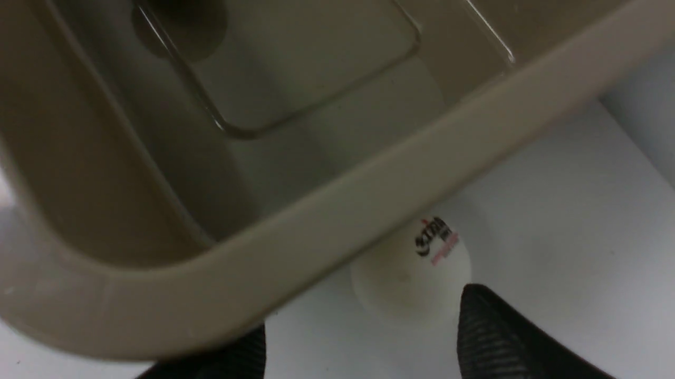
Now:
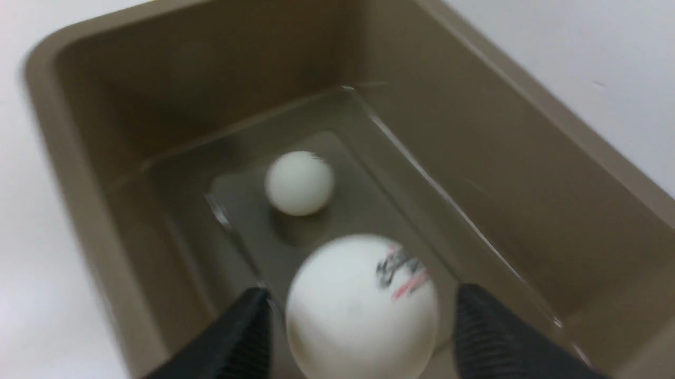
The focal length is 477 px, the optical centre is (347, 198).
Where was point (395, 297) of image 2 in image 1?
moved
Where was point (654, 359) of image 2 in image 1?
[651, 30]
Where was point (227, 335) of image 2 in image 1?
on the gripper
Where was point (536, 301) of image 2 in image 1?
[490, 45]
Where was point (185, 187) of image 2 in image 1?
out of view
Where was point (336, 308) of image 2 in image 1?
moved
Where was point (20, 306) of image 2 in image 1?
out of view
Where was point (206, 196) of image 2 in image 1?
out of view
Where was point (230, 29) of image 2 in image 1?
out of view
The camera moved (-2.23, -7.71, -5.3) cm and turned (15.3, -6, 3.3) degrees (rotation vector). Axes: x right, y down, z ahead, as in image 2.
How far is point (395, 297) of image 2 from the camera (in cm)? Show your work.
Match in image 1: it moved, so can't triangulate
Estimated depth: about 12.1 cm
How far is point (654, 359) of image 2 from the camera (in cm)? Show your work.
Match in image 1: (651, 30)
Lens distortion: small
Without the rotation = (651, 30) rotated by (-15.3, 6, -3.3) degrees = (697, 138)
Disparity in y = 138 - 359 = -221 px
Pixels from centre = 138 - 198 = -60 px
Depth = (focal length * move down - pixels from centre * move ahead) / disparity = (477 * (-7.71) - (-60) * (-5.3)) / (-221) = (-3677.67 - 318) / (-221) = -3995.67 / (-221) = 18.1 cm
